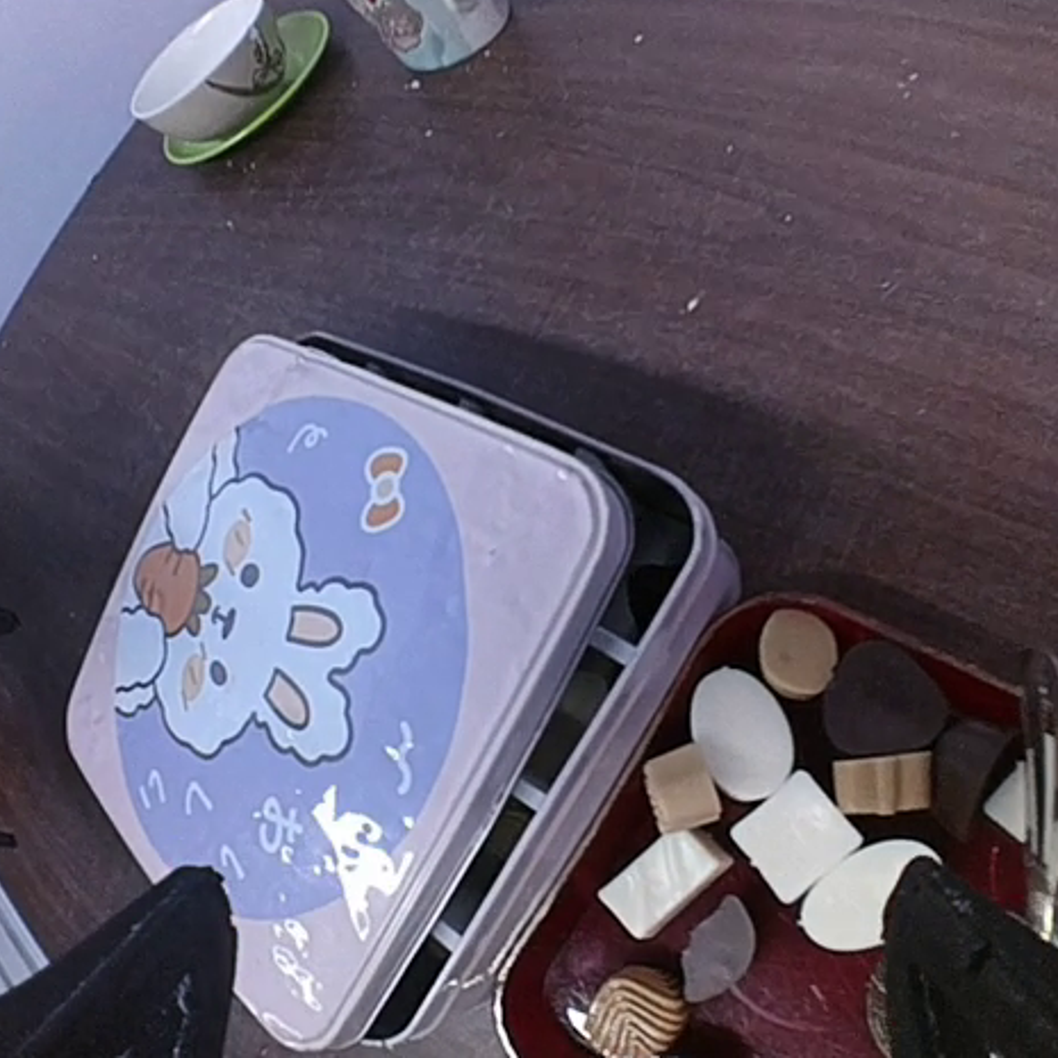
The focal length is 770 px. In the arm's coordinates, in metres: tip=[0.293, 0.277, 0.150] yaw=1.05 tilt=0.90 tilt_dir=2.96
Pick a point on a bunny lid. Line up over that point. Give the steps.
Bunny lid: at (328, 672)
Where the gripper would land: (731, 867)
Gap right in the image ≈ -0.089 m
Gap up in the image ≈ 0.053 m
Image right, in the arm's axes = (cos(yaw), sin(yaw)) = (cos(1.05), sin(1.05)) = (0.498, 0.867)
Image up, in the arm's axes = (-sin(yaw), cos(yaw)) = (-0.867, 0.498)
Move = gap right * image right + gap up * image up = -0.089 * (0.498, 0.867) + 0.053 * (-0.867, 0.498) = (-0.090, -0.051) m
Target = tip + move = (0.293, 0.277) + (-0.090, -0.051) = (0.203, 0.226) m
Length of the move = sqrt((-0.090)^2 + (-0.051)^2) = 0.103 m
Lined up before moving (within 0.02 m)? 0.103 >= 0.02, so no
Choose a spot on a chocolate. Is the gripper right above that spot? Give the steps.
Chocolate: at (795, 831)
Where the gripper would land: (731, 867)
Gap right in the image ≈ 0.019 m
Gap up in the image ≈ 0.009 m
Image right, in the arm's axes = (cos(yaw), sin(yaw)) = (cos(1.05), sin(1.05)) = (0.498, 0.867)
Image up, in the arm's axes = (-sin(yaw), cos(yaw)) = (-0.867, 0.498)
Move = gap right * image right + gap up * image up = 0.019 * (0.498, 0.867) + 0.009 * (-0.867, 0.498) = (0.002, 0.021) m
Target = tip + move = (0.293, 0.277) + (0.002, 0.021) = (0.295, 0.298) m
Length of the move = sqrt(0.002^2 + 0.021^2) = 0.021 m
Lined up (within 0.02 m)? 0.021 >= 0.02, so no
